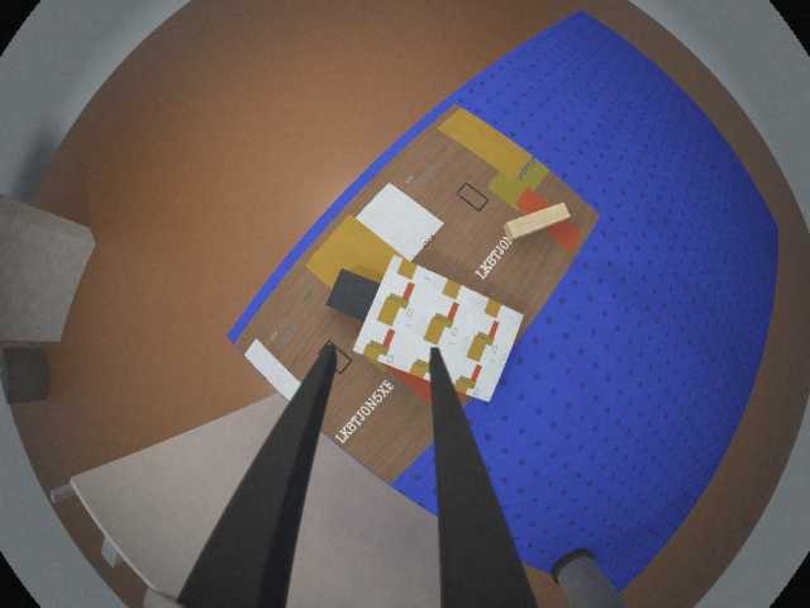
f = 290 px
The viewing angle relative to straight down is 5°.
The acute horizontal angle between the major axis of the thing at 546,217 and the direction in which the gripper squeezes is 23°.
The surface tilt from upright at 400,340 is 80°.
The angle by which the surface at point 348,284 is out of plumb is 90°.
